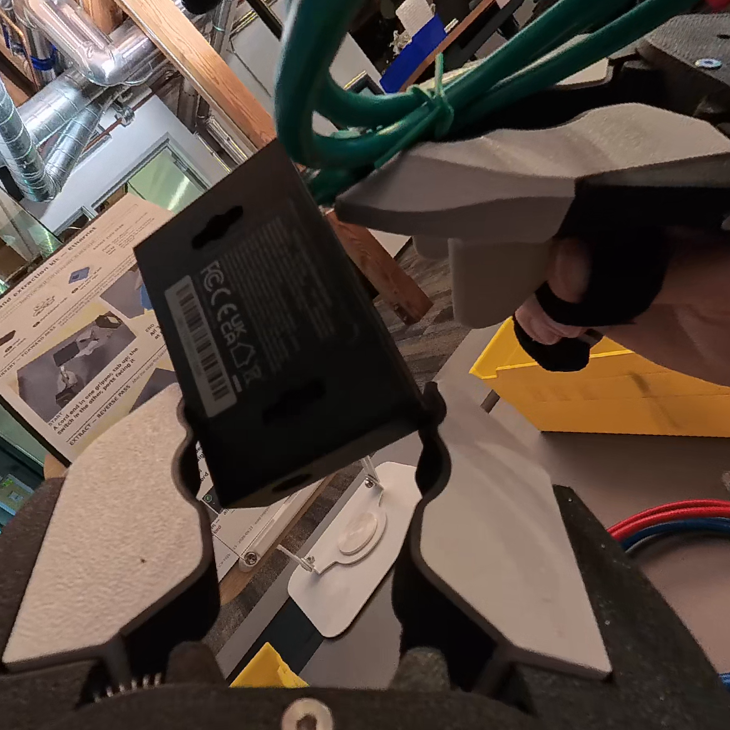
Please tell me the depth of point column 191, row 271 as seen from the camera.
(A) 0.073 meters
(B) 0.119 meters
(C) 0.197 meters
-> B
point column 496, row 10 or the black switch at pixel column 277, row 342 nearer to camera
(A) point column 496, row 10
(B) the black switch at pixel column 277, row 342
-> B
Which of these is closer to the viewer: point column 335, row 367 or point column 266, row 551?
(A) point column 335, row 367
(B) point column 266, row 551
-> A
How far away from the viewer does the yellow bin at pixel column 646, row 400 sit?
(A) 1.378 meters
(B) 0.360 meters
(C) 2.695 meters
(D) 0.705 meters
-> B
